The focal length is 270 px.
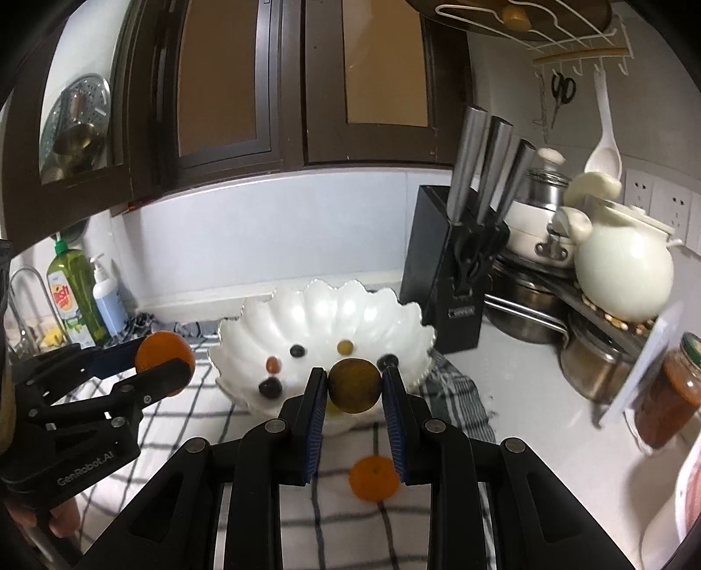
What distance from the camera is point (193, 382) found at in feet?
1.10

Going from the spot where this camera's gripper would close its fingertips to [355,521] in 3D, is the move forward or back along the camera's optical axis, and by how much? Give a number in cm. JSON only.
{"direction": "forward", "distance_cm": 5.2}

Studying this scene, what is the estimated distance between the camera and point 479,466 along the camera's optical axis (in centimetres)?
5.9

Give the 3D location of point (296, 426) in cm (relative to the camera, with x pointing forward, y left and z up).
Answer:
(7.5, 1.8, -3.8)

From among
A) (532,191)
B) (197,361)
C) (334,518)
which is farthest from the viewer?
(197,361)

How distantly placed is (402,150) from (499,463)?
543 millimetres

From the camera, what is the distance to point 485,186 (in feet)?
0.82

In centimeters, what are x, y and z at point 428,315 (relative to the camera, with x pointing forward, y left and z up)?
(36.8, -10.3, -1.8)

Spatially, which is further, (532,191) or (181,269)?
(181,269)

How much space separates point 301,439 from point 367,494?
179 millimetres

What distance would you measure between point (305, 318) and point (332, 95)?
16.40 inches

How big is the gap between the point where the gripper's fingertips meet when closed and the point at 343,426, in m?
0.12

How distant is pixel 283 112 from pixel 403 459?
21.31 inches

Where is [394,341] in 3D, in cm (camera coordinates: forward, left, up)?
(37.6, -5.6, -5.6)

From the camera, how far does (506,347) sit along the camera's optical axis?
388mm

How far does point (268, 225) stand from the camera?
43.9 centimetres

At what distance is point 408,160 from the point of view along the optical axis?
484mm

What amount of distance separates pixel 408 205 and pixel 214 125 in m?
0.47

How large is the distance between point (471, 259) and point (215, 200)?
41.1 cm

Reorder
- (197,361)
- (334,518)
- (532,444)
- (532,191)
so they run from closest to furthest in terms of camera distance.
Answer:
(334,518)
(532,444)
(532,191)
(197,361)

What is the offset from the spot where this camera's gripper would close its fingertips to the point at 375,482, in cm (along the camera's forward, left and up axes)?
(6.4, -1.6, -11.7)

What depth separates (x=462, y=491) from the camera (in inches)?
1.81

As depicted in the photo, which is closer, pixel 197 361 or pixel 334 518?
pixel 334 518

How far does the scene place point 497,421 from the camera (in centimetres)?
26.5

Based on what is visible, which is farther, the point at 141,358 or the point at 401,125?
the point at 401,125

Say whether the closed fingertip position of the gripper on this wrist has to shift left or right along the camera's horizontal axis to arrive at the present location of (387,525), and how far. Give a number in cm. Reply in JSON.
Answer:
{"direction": "right", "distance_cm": 2.7}

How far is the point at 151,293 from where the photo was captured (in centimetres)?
45.2
